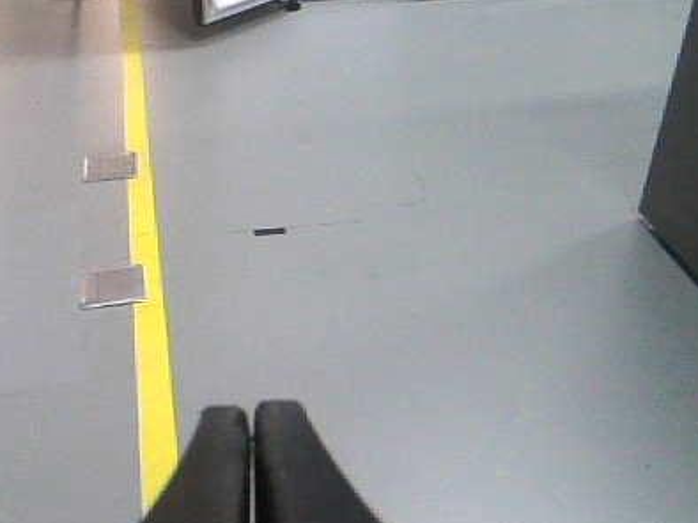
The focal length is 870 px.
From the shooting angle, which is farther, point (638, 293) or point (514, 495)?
point (638, 293)

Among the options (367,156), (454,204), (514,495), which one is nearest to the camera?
(514,495)

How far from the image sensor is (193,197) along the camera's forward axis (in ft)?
5.960

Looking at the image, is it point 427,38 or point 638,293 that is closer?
point 638,293

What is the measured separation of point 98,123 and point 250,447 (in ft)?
6.851

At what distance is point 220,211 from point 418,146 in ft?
1.656

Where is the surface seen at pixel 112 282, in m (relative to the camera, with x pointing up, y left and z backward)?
(-0.040, 0.434, -1.575)

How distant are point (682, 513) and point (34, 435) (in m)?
0.905

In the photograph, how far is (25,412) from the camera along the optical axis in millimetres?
1309

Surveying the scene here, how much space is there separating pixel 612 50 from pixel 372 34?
25.34 inches

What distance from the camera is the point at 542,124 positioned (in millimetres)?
2096

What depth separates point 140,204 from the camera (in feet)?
5.854

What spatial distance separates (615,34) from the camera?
254.9 centimetres

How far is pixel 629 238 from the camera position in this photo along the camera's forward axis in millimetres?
1733

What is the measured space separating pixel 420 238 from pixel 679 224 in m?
0.458

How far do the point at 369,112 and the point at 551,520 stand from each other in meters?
1.195

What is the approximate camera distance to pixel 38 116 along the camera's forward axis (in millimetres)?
2101

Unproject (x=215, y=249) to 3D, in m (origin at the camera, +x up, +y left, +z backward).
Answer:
(0.023, 0.257, -1.669)

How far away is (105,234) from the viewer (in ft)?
5.567

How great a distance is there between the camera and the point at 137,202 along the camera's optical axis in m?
1.791

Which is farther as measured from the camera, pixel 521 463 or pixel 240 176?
pixel 240 176

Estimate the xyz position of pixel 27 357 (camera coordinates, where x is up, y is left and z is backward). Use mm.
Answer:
(-160, 531, -1405)

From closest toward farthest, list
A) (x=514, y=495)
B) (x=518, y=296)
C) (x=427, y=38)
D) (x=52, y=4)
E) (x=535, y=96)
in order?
(x=514, y=495) → (x=518, y=296) → (x=535, y=96) → (x=427, y=38) → (x=52, y=4)
